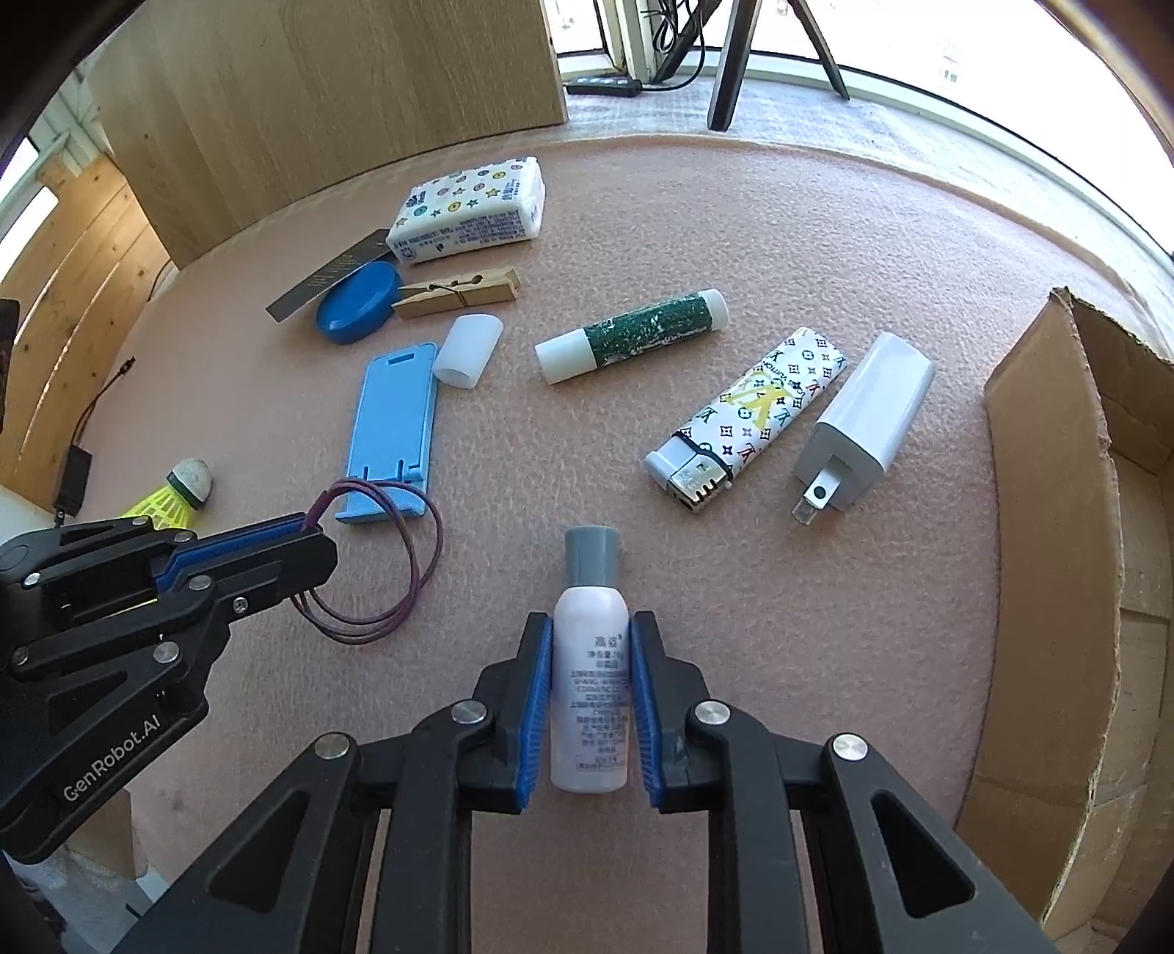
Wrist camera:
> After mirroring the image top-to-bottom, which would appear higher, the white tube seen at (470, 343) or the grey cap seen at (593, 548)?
The grey cap
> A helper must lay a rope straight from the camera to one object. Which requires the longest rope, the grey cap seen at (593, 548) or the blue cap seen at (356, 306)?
The blue cap
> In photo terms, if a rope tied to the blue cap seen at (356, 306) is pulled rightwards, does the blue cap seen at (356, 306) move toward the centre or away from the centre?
Toward the centre
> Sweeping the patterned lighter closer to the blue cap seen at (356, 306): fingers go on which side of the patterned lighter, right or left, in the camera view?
Right
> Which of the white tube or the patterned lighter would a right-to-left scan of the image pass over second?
The white tube
